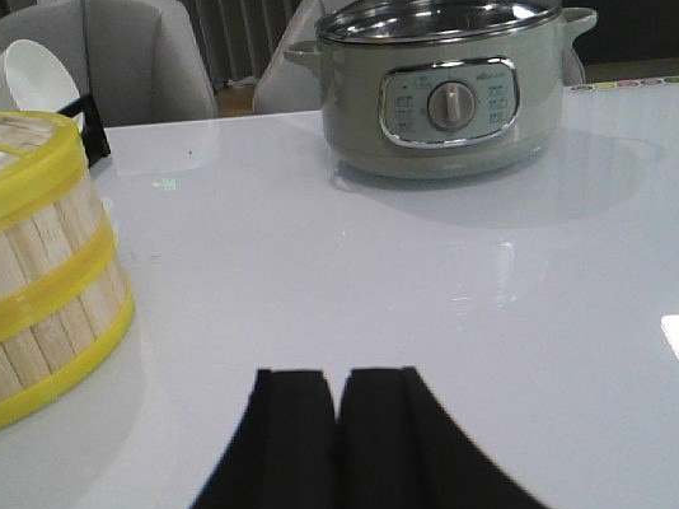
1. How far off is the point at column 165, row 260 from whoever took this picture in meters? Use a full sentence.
From the viewpoint of this photo, the point at column 165, row 260 is 0.537 m away.
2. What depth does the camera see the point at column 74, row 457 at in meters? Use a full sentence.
The point at column 74, row 457 is at a depth of 0.348 m.
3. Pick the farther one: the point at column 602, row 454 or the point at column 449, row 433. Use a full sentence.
Seen from the camera, of the point at column 602, row 454 and the point at column 449, row 433 the further one is the point at column 602, row 454.
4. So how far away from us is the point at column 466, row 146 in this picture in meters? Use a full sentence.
The distance between the lens and the point at column 466, row 146 is 0.555 m.
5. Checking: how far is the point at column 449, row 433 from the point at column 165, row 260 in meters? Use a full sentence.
The distance of the point at column 449, row 433 from the point at column 165, row 260 is about 0.475 m.
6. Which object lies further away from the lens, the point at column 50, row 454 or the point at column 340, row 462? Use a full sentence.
Comparing the point at column 340, row 462 and the point at column 50, row 454, the more distant object is the point at column 50, row 454.
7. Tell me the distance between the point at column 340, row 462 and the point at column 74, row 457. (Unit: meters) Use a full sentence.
Going straight from the point at column 340, row 462 to the point at column 74, row 457 covers 0.307 m.
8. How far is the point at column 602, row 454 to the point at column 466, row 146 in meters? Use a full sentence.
Going straight from the point at column 602, row 454 to the point at column 466, row 146 covers 0.312 m.
